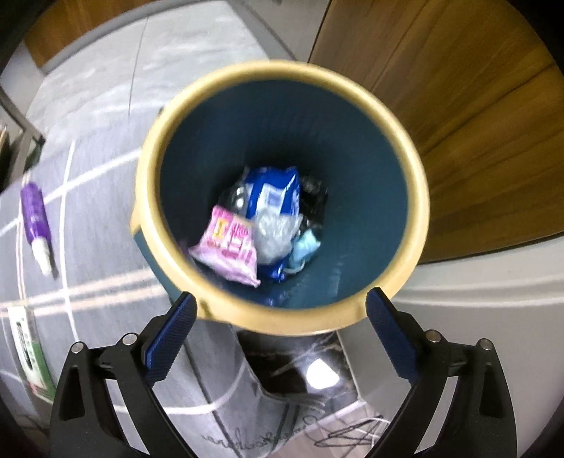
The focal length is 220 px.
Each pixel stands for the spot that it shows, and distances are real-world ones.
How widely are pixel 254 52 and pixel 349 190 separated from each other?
0.620m

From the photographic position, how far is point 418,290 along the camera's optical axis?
0.164 m

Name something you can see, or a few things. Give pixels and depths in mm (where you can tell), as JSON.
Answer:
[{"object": "blue wrapper", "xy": [271, 192], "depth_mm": 323}, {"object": "pink packet", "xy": [231, 250]}]

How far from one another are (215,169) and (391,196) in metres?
0.231

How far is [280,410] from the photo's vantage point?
0.701 ft

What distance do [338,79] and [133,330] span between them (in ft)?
1.071

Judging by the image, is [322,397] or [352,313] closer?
[352,313]

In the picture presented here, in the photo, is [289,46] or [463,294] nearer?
[463,294]

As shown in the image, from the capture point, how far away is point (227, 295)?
0.136 meters

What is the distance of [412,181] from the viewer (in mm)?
183

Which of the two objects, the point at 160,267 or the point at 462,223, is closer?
the point at 160,267

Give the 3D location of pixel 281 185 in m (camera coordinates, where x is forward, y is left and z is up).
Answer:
(0.325, 0.003, 0.071)

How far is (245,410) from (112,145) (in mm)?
318

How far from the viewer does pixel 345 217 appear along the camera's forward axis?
1.000ft

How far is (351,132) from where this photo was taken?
234 millimetres

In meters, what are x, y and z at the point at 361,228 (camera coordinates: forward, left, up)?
(0.257, -0.097, 0.006)

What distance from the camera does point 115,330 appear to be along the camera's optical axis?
13.8cm

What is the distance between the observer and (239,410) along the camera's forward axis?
15.8cm
